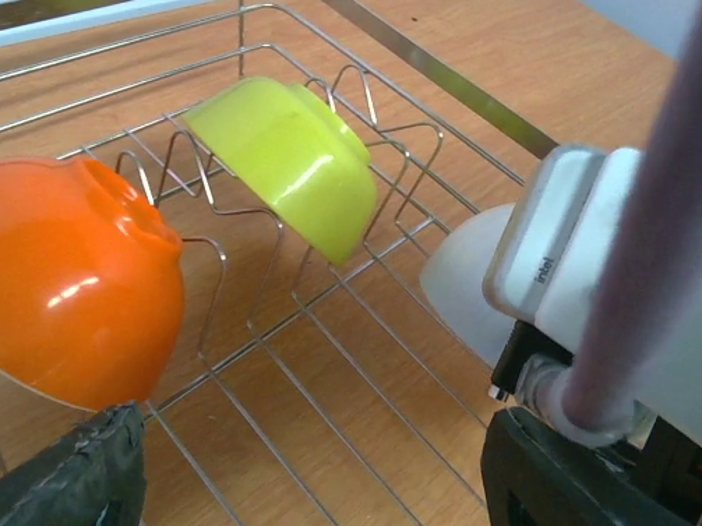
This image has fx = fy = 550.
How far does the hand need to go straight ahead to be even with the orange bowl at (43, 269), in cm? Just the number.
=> 8
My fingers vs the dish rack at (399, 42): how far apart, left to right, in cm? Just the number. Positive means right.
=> +5
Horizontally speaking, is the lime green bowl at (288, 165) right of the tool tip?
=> nope
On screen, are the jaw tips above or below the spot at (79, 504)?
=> above
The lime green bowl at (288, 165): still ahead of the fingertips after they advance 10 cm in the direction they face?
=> yep
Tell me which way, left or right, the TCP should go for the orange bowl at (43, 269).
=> left
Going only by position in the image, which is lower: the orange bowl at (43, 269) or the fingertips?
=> the fingertips
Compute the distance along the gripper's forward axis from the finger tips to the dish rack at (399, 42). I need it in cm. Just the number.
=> 28
